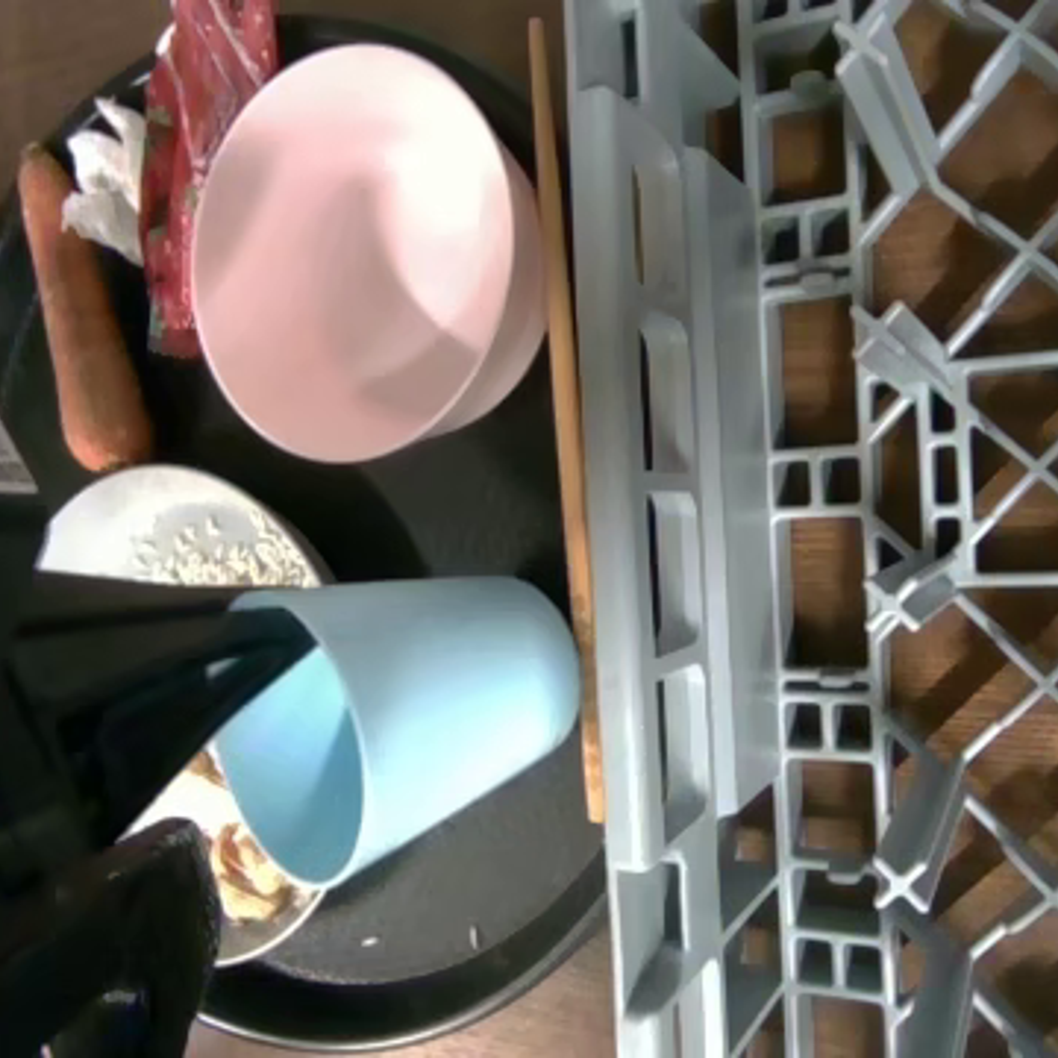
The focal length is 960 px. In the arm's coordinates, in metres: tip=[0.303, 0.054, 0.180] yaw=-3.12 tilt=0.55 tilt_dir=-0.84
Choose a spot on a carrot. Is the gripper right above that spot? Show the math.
Carrot: at (72, 324)
Going straight down, the gripper lands at: (908, 643)
Gap right in the image ≈ -0.306 m
Gap up in the image ≈ 0.105 m
Image right, in the arm's axes = (cos(yaw), sin(yaw)) = (cos(-3.12), sin(-3.12)) = (-1.000, -0.022)
Image up, in the arm's axes = (-sin(yaw), cos(yaw)) = (0.022, -1.000)
Move = gap right × image right + gap up × image up = -0.306 × (-1.000, -0.022) + 0.105 × (0.022, -1.000) = (0.308, -0.098) m
Goal = tip + move = (0.303, 0.054) + (0.308, -0.098) = (0.611, -0.044) m
Length of the move = √(0.308² + (-0.098)²) = 0.323 m
Lined up (within 0.02 m)? 0.323 ≥ 0.02, so no
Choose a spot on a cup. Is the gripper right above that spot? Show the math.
Cup: at (404, 747)
Going straight down, the gripper lands at: (908, 643)
Gap right in the image ≈ -0.106 m
Gap up in the image ≈ -0.021 m
Image right, in the arm's axes = (cos(yaw), sin(yaw)) = (cos(-3.12), sin(-3.12)) = (-1.000, -0.022)
Image up, in the arm's axes = (-sin(yaw), cos(yaw)) = (0.022, -1.000)
Move = gap right × image right + gap up × image up = -0.106 × (-1.000, -0.022) + (-0.021) × (0.022, -1.000) = (0.106, 0.023) m
Goal = tip + move = (0.303, 0.054) + (0.106, 0.023) = (0.409, 0.077) m
Length of the move = √(0.106² + 0.023²) = 0.108 m
Lined up (within 0.02 m)? 0.108 ≥ 0.02, so no
